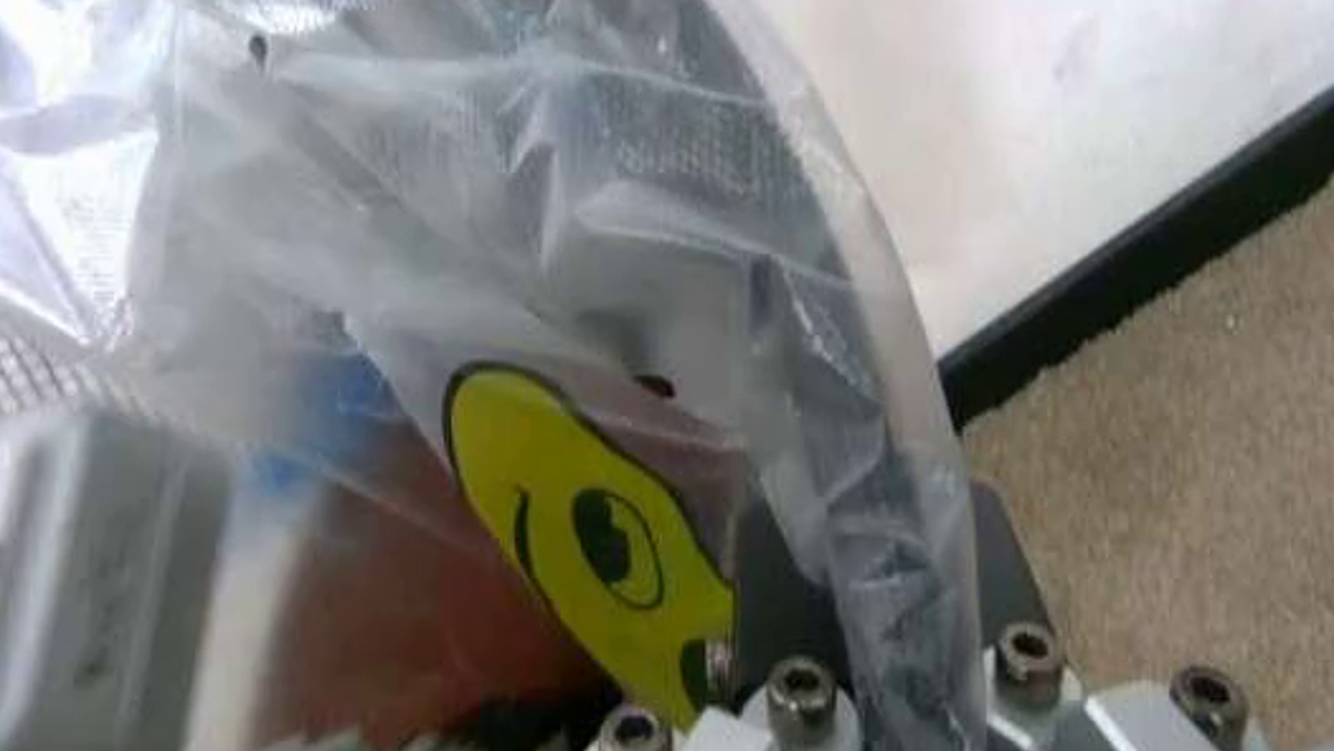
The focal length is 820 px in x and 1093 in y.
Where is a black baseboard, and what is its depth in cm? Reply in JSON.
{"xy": [1289, 163], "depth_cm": 53.1}
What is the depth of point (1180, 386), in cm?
51.5
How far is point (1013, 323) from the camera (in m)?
0.540
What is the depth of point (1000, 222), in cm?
50.8
